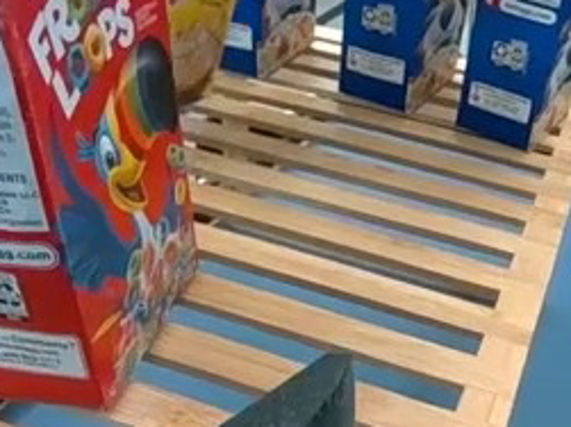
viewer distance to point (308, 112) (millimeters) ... 386
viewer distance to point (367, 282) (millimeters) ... 260
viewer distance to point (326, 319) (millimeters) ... 243
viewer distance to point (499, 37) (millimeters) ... 339
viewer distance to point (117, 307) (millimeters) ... 204
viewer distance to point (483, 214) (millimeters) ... 308
